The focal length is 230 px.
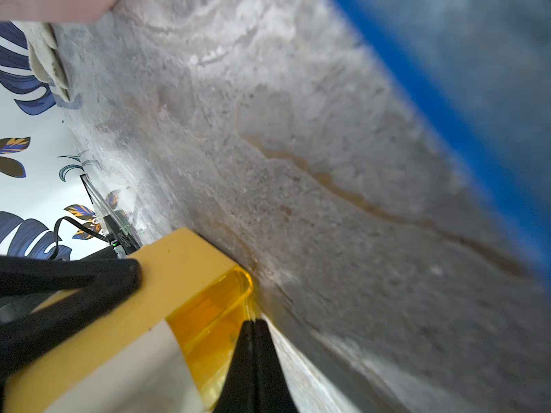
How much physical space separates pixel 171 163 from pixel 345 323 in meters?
0.102

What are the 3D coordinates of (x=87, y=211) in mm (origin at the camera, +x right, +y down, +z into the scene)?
(-444, 12, 512)

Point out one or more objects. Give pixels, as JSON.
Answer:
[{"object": "amber see-through tray", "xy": [211, 310]}]

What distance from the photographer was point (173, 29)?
0.247 feet

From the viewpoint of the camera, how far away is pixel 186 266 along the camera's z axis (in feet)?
0.331

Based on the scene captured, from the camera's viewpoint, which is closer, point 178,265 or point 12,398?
point 12,398

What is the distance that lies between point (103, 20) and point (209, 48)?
0.096 m

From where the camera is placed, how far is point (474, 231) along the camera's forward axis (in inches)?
1.60

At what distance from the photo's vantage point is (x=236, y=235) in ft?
0.316

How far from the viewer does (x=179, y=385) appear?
79 mm

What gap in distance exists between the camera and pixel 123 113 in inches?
5.55

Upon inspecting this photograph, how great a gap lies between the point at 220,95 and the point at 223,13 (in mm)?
19

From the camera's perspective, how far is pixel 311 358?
0.295 feet

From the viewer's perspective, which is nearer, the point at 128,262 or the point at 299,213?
the point at 299,213

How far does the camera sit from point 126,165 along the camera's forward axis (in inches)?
7.19

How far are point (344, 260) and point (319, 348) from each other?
0.132 feet

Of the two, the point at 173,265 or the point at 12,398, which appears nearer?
the point at 12,398

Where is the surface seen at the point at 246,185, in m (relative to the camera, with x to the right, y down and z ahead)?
(-0.010, -0.007, 0.078)
